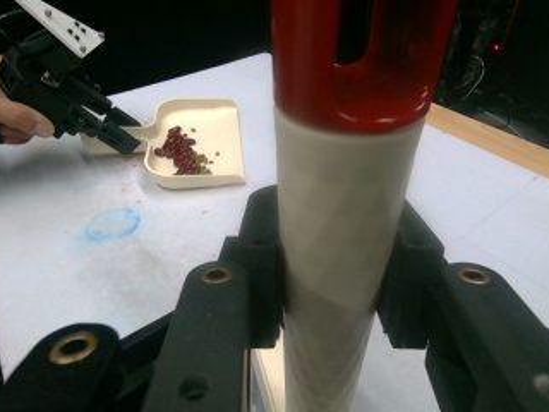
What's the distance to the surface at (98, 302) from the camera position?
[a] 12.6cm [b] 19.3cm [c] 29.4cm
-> c
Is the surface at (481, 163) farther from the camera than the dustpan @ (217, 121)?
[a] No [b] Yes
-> a
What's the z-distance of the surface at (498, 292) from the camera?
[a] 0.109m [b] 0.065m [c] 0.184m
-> b
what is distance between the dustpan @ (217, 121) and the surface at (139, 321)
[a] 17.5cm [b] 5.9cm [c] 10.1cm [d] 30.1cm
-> d
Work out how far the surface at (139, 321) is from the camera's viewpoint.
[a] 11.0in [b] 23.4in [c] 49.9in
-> a
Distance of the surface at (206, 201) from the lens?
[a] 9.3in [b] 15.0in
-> b
